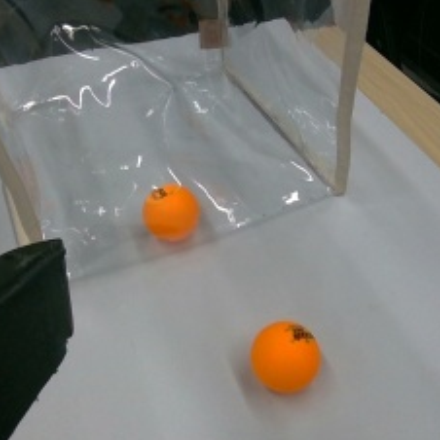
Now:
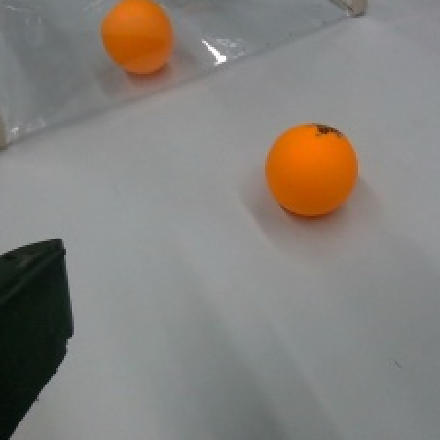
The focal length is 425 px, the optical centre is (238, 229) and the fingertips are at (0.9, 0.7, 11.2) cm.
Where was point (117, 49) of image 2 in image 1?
[154, 225]
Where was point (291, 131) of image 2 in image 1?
[273, 326]
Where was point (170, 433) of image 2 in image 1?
out of view
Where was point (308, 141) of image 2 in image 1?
[286, 344]
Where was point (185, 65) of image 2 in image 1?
[202, 229]
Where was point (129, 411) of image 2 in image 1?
out of view
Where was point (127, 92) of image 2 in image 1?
[154, 251]
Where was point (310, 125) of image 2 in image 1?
[288, 327]
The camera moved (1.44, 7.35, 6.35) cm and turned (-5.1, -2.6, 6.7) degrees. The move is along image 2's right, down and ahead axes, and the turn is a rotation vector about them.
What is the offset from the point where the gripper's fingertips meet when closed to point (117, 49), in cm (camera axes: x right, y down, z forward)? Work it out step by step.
In image 1: (154, 225)
Lens distortion: small
Without the rotation = (154, 225) rotated by (5.1, 2.6, -6.7) degrees = (171, 196)
Parallax in y = 196 − 49 = 147 px
Pixels from centre = 196 − 229 = -33 px
Depth = (focal length × move down − pixels from centre × move ahead) ÷ parallax = (425 × 7.35 − (-33) × 6.35) ÷ 147 = (3123.75 − (-209.55)) ÷ 147 = 3333.3 ÷ 147 = 22.7 cm
Right of the camera = (x − centre x) × depth ÷ focal length = (117 − 238) × 22.7 ÷ 425 = -6.5 cm
Down from the camera = (y − centre y) × depth ÷ focal length = (49 − 229) × 22.7 ÷ 425 = -9.6 cm
Offset = (right, down, depth) − fingertips = (-6.5, -9.6, 22.7) − (0.9, 0.7, 11.2) = (-7.4, -10.3, 11.5) cm
Between the fingers? no
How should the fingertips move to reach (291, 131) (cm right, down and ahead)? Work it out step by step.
In image 1: (273, 326)
Lens distortion: small
Without the rotation = (273, 326) rotated by (5.1, 2.6, -6.7) degrees = (301, 282)
Parallax in y = 282 − 131 = 151 px
Pixels from centre = 282 − 229 = 53 px
Depth = (focal length × move down − pixels from centre × move ahead) ÷ parallax = (425 × 7.35 − 53 × 6.35) ÷ 151 = (3123.75 − 336.55) ÷ 151 = 2787.2 ÷ 151 = 18.5 cm
Right of the camera = (x − centre x) × depth ÷ focal length = (291 − 238) × 18.5 ÷ 425 = 2.3 cm
Down from the camera = (y − centre y) × depth ÷ focal length = (131 − 229) × 18.5 ÷ 425 = -4.3 cm
Offset = (right, down, depth) − fingertips = (2.3, -4.3, 18.5) − (0.9, 0.7, 11.2) = (1.4, -5.0, 7.3) cm
Between the fingers? no
